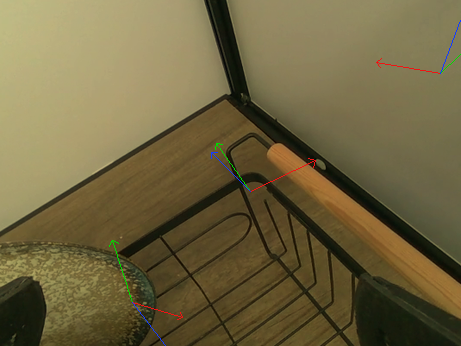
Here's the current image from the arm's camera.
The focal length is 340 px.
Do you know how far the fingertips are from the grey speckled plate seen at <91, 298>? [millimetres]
262 mm

